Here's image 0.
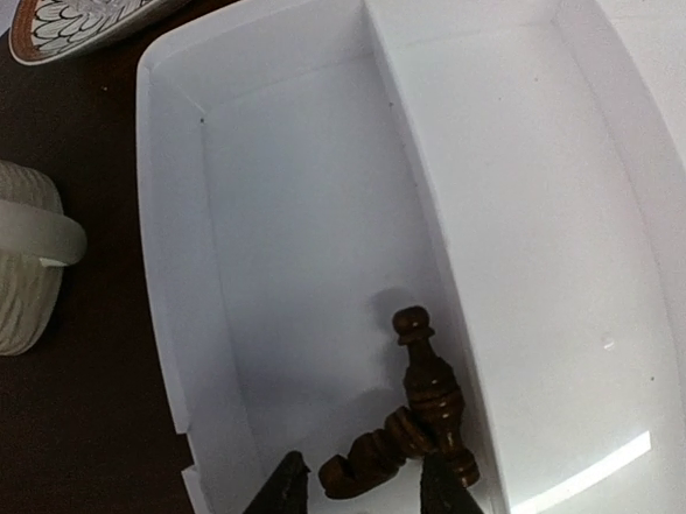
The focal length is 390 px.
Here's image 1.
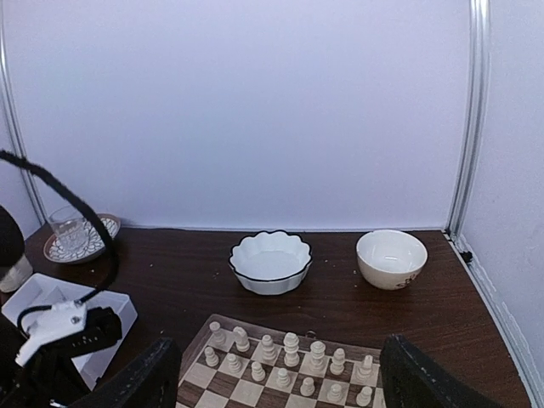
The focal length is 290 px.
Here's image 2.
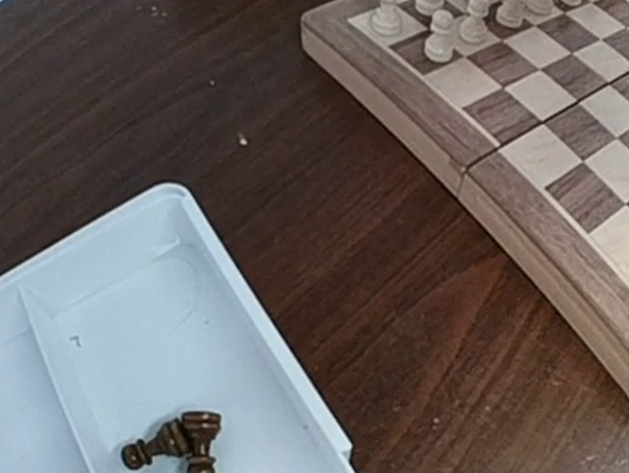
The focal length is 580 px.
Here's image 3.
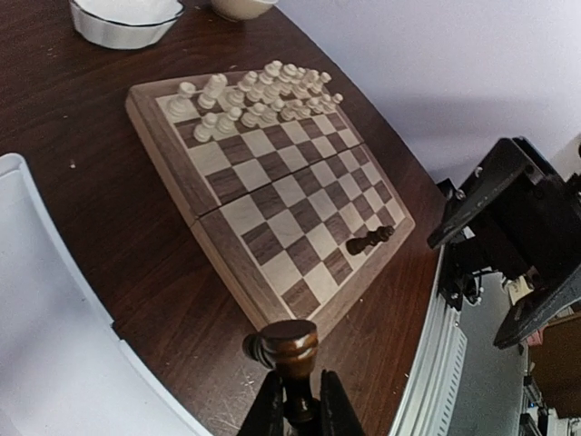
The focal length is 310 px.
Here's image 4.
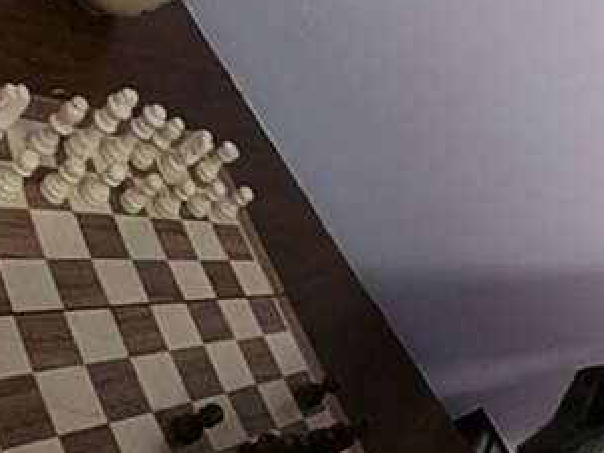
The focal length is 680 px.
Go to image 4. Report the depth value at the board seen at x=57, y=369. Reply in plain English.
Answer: The camera is separated from the board seen at x=57, y=369 by 29.1 cm.
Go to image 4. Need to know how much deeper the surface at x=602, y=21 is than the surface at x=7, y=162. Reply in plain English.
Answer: The front-to-back separation from the surface at x=7, y=162 back to the surface at x=602, y=21 is 25.9 cm.
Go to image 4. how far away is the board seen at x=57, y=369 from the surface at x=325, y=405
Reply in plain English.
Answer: Going straight from the surface at x=325, y=405 to the board seen at x=57, y=369 covers 21.0 cm.
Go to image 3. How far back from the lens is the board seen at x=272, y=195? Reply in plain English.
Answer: The camera's distance to the board seen at x=272, y=195 comes out to 28.2 cm.
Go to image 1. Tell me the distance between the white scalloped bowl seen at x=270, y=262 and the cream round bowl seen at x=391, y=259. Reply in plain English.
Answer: From the white scalloped bowl seen at x=270, y=262 to the cream round bowl seen at x=391, y=259 it is 21.6 cm.
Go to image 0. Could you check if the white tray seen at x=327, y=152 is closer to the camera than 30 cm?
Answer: yes
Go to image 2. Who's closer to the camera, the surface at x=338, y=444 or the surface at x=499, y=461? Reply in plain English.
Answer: Looking at the surface at x=338, y=444 and the surface at x=499, y=461, the camera sits closer to the surface at x=338, y=444.
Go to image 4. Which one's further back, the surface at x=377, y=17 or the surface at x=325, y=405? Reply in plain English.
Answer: Depth comparison of the surface at x=377, y=17 and the surface at x=325, y=405: the farther is the surface at x=377, y=17.
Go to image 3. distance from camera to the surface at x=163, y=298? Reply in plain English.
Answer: The estimated depth of the surface at x=163, y=298 from the camera is 21.2 cm.
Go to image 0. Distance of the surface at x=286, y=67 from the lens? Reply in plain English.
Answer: Relative to the camera, the surface at x=286, y=67 sits at a depth of 14.1 cm.
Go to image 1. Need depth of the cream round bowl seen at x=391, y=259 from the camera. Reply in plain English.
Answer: The distance from the camera to the cream round bowl seen at x=391, y=259 is 47.0 cm.
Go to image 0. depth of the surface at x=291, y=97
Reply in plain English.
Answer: As far as I can tell, the surface at x=291, y=97 is 14.6 cm from the camera.
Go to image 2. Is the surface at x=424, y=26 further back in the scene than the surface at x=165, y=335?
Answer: yes
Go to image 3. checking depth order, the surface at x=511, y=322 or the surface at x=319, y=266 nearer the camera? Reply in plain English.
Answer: In the comparison between the surface at x=511, y=322 and the surface at x=319, y=266, the closer to the camera is the surface at x=511, y=322.
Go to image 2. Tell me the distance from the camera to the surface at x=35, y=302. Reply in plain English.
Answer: Seen from the camera, the surface at x=35, y=302 lies at a depth of 23.3 cm.
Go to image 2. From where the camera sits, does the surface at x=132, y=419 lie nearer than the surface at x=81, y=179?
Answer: yes
